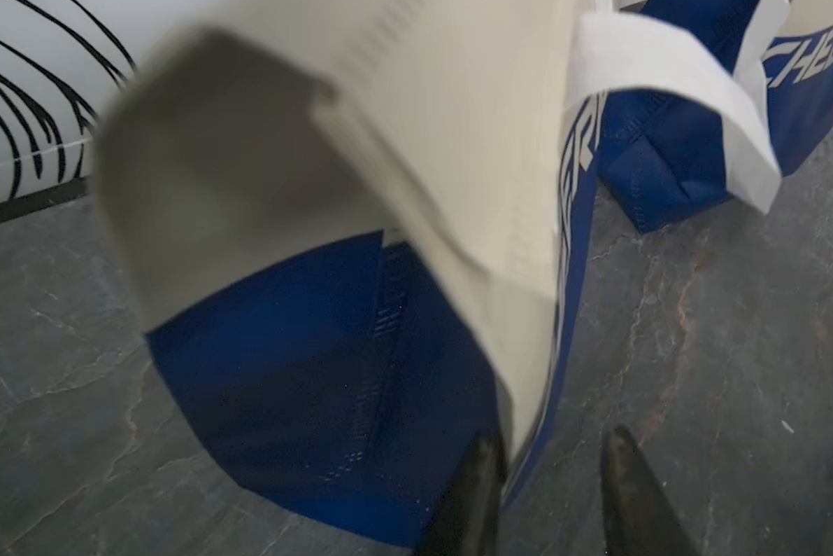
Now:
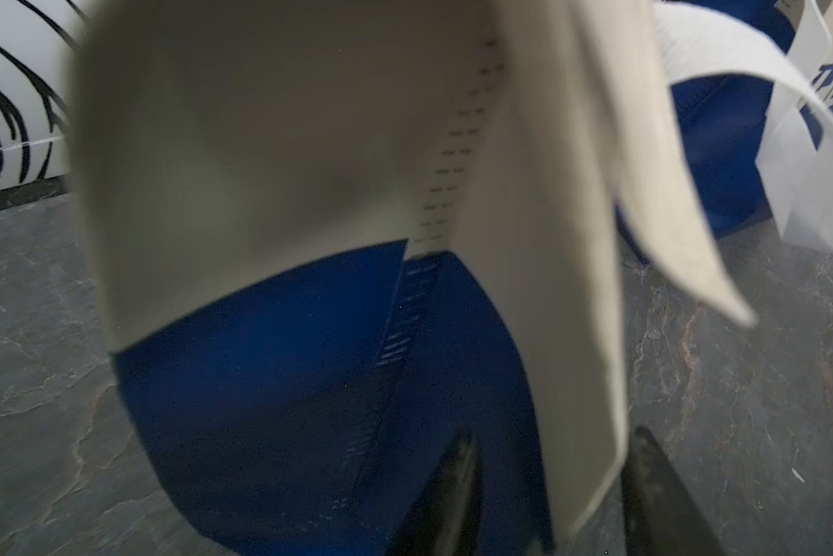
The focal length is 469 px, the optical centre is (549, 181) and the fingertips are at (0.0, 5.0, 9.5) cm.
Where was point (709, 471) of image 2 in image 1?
[701, 424]
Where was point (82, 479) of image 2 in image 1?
[136, 442]
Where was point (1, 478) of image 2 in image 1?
[69, 442]
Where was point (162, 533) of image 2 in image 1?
[208, 486]
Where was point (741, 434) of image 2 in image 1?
[733, 390]
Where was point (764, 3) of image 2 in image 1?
out of view
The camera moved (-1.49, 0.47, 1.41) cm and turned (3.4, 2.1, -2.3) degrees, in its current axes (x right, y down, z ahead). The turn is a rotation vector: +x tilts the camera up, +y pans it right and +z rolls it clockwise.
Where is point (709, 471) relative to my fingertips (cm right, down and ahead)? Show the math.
Match in image 1: (701, 424)
Lens distortion: small
With the camera's turn undone = (701, 424) rotated by (-3.4, -2.1, 2.3) degrees = (676, 463)
Shift in x = 676 - 709 = -33 px
Pixels from centre = 676 - 549 = 127 px
Depth = (focal length × move right - pixels from centre × move ahead) / shift = (469 × (-1.49) - 127 × 1.41) / (-33) = (-698.81 - 179.07) / (-33) = -877.88 / (-33) = 26.6 cm
Right of the camera ≈ 9.1 cm
Down from the camera ≈ 15.4 cm
Offset = (right, down, depth) - fingertips = (9.1, 15.4, 26.6) - (0.0, 5.0, 9.5) = (9.1, 10.4, 17.1) cm
Between the fingers? no
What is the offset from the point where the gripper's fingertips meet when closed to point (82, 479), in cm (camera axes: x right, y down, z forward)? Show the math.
Match in image 1: (136, 442)
Lens distortion: small
With the camera's turn undone = (136, 442) rotated by (-3.4, -2.1, 2.3) degrees = (77, 471)
Shift in y = 471 - 479 = -8 px, too small to triangulate
Depth ≈ 20.0 cm
Right of the camera ≈ -20.0 cm
Down from the camera ≈ 11.9 cm
Offset = (right, down, depth) - fingertips = (-20.0, 11.9, 20.0) - (0.0, 5.0, 9.5) = (-20.0, 6.9, 10.5) cm
Between the fingers? no
